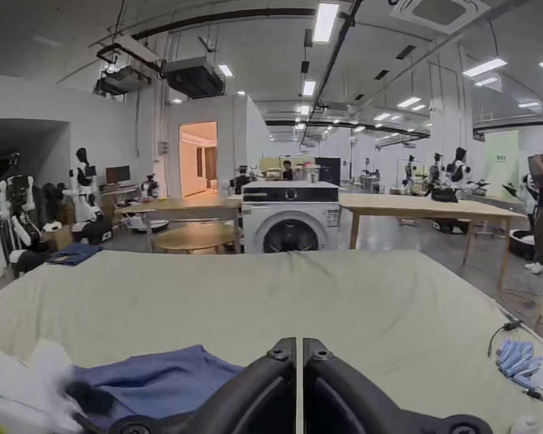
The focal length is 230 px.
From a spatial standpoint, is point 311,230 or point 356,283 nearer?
point 356,283

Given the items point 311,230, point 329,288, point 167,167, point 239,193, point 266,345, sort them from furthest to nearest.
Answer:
point 167,167 > point 239,193 > point 311,230 > point 329,288 > point 266,345

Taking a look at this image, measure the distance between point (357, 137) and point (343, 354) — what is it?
8.164 m

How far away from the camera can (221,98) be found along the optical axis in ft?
19.436

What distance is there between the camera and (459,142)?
4714 mm

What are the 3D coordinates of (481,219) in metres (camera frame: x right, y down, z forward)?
(1.540, -0.022, 1.238)

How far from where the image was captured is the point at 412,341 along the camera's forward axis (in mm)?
405

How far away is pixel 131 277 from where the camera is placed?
786mm

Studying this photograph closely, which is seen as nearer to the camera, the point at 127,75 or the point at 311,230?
the point at 311,230

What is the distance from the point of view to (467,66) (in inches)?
164.46

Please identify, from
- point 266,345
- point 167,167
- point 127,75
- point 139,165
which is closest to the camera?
point 266,345

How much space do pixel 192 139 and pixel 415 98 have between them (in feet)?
23.426

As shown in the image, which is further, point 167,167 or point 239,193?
point 167,167

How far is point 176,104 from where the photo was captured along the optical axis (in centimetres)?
596.0

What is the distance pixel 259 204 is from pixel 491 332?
1253mm

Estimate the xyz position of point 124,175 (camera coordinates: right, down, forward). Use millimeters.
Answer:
(-3581, -1068, 4955)

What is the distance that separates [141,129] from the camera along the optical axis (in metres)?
5.411

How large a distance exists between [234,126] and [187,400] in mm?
6470

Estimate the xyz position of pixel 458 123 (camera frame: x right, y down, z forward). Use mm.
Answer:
(4951, -2741, 4631)

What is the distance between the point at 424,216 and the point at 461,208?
0.456m

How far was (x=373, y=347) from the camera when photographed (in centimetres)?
40.8

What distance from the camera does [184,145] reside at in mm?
6781

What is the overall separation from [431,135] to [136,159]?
8.139 m
